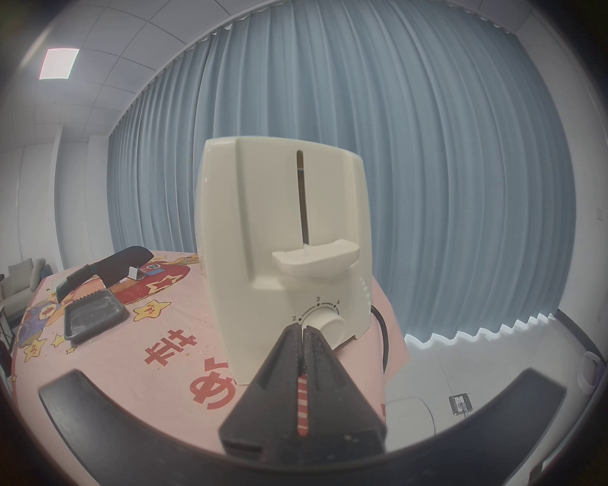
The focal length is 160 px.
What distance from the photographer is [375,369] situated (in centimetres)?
9.9

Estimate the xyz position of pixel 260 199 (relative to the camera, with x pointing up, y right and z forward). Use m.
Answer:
(0.022, -0.022, 0.080)

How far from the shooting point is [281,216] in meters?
0.086

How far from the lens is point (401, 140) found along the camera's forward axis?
665mm

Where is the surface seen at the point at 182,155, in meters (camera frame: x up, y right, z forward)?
(0.695, -0.961, 1.025)

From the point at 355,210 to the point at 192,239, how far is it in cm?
138.7

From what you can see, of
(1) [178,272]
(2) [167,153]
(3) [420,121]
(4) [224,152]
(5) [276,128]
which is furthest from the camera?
(2) [167,153]

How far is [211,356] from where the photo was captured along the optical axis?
0.114m

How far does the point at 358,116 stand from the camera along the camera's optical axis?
2.284ft

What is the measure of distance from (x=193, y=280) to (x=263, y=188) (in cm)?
30.0

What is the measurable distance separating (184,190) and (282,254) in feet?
4.634

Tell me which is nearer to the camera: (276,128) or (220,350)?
(220,350)

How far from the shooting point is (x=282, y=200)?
0.281 ft

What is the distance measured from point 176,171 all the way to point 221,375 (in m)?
1.527

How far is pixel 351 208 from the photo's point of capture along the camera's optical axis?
4.19 inches

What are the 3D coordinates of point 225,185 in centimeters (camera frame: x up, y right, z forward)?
(2.8, -3.7, 7.2)

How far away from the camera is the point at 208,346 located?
4.94 inches

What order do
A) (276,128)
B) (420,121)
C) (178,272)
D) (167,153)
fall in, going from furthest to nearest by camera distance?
(167,153)
(276,128)
(420,121)
(178,272)

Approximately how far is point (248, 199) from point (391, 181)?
84.9cm

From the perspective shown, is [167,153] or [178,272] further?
[167,153]

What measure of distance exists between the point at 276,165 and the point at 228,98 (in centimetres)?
133.2

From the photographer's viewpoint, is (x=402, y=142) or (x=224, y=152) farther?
(x=402, y=142)

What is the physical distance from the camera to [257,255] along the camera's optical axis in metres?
0.082
